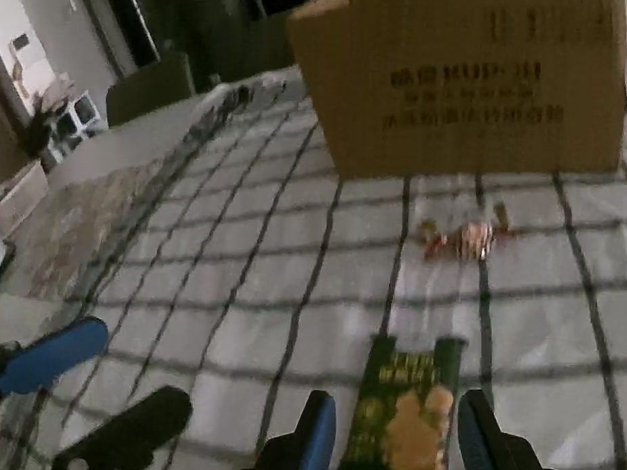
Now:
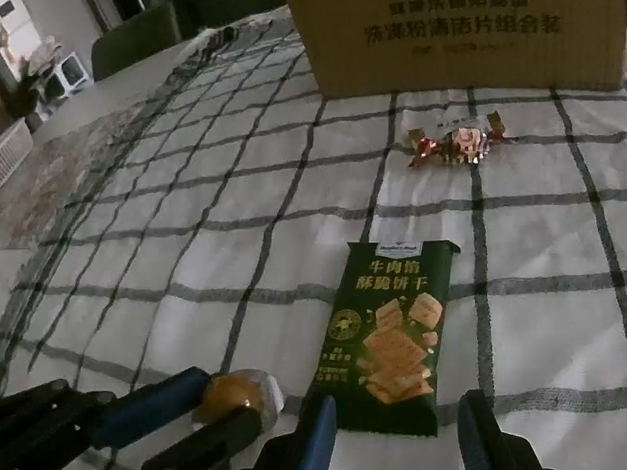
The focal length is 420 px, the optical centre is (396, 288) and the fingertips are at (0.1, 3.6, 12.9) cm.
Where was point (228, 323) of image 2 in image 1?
[261, 402]
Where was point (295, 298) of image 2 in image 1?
[323, 382]
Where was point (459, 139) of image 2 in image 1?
[468, 235]
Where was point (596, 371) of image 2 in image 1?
[584, 449]
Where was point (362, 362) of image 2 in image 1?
[385, 444]
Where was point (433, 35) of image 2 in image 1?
[444, 124]
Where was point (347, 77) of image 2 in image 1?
[363, 161]
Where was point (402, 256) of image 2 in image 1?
[418, 351]
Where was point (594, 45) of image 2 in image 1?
[594, 134]
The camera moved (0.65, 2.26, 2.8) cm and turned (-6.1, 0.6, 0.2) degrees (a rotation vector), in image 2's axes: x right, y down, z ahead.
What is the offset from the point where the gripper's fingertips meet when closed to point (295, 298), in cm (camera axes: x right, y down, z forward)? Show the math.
Same point in image 1: (323, 382)
Lens distortion: too large to triangulate
Depth ≈ 19.6 cm
Right of the camera = (x - centre x) × depth / focal length = (295 - 396) × 19.6 / 420 = -4.7 cm
Down from the camera = (y - centre y) × depth / focal length = (298 - 288) × 19.6 / 420 = 0.5 cm
Offset = (right, down, depth) - fingertips = (-4.7, 0.5, 19.6) - (0.1, 3.6, 12.9) = (-4.8, -3.1, 6.7) cm
Would the fingertips close on that exact spot? no
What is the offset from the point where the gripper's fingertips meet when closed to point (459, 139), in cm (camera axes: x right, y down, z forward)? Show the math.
Same point in image 1: (468, 235)
Lens distortion: too large to triangulate
Depth ≈ 21.6 cm
Right of the camera ≈ 3.4 cm
Down from the camera ≈ -8.1 cm
Offset = (right, down, depth) - fingertips = (3.4, -8.1, 21.6) - (0.1, 3.6, 12.9) = (3.3, -11.7, 8.7) cm
Would the fingertips close on that exact spot? no
